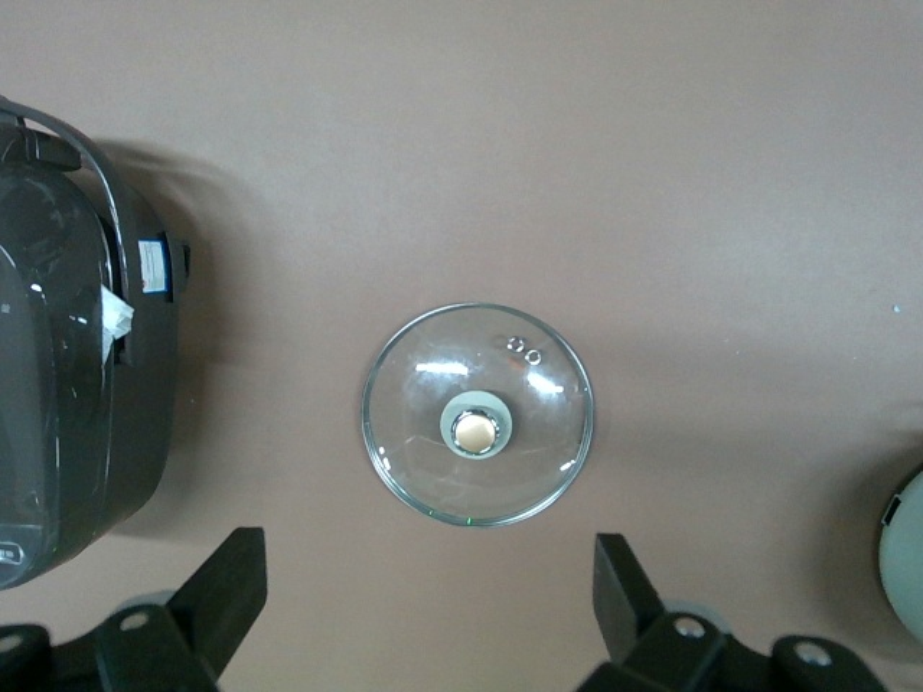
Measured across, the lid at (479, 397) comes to 9in.
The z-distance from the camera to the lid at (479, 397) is 22in.
